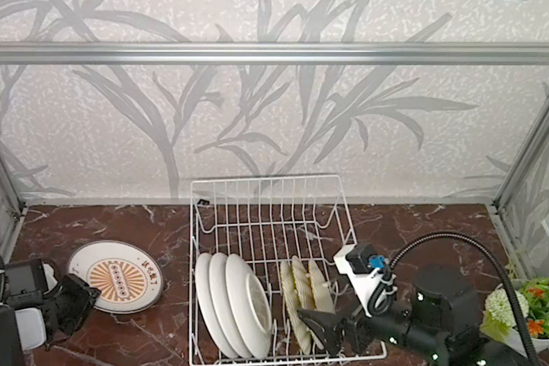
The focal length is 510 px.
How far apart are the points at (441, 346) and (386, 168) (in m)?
0.703
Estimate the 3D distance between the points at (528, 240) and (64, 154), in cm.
109.5
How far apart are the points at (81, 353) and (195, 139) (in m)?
0.518
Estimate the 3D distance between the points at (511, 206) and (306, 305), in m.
0.701
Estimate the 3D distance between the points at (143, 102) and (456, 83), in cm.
64.6
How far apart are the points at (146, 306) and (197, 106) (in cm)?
43.1
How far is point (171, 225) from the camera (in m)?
1.199
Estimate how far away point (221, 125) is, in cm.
111.9
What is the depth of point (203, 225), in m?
1.168
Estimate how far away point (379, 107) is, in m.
1.080
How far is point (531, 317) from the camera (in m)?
0.867
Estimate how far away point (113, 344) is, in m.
0.997
